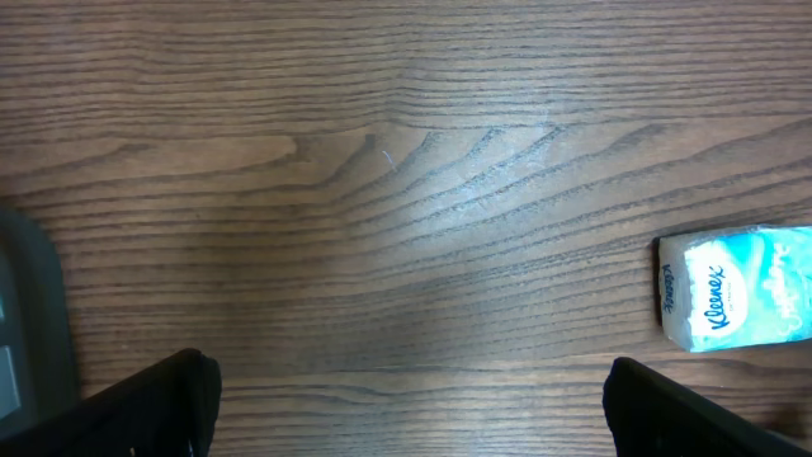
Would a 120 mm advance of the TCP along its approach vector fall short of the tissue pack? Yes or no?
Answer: No
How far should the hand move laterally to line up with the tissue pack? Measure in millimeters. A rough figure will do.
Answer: The left-right offset of the tissue pack with respect to the end effector is 148 mm right.
